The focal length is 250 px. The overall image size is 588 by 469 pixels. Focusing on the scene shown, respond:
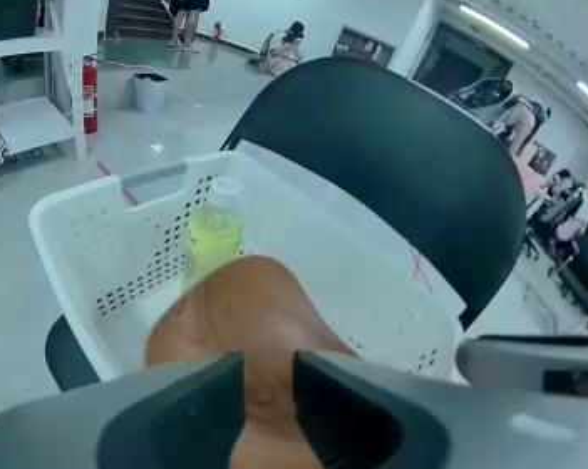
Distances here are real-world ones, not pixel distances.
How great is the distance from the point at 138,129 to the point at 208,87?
1.029m

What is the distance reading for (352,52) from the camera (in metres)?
3.236

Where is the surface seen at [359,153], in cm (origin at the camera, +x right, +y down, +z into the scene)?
(9.0, -11.0, 33.2)

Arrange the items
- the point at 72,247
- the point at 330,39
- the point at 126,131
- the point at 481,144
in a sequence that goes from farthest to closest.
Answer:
the point at 330,39 → the point at 126,131 → the point at 481,144 → the point at 72,247

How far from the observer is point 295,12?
3311 mm

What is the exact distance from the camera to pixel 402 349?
28.1 centimetres

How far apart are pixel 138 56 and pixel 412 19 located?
355.1 cm

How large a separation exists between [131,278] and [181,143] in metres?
1.451

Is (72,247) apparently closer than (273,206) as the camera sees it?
Yes

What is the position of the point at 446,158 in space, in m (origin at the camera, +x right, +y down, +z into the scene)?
(0.196, -0.096, 0.294)

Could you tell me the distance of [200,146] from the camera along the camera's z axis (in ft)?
5.014

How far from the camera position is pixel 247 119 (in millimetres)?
364

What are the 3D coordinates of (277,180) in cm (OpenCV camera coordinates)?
(-2.0, -6.7, 30.3)

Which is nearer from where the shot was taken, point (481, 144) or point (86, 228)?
point (86, 228)

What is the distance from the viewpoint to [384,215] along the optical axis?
1.097 feet

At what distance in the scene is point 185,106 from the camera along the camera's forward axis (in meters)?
1.922

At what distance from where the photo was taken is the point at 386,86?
0.309 meters

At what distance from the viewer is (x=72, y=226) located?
17.6cm

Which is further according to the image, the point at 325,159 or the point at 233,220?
the point at 325,159

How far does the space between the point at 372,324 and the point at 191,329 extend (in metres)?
0.212

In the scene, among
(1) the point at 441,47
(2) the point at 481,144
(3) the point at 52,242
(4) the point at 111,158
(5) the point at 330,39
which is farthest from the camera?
(1) the point at 441,47

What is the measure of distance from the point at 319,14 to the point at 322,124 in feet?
14.304

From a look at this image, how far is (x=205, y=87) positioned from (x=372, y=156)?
236.5 cm
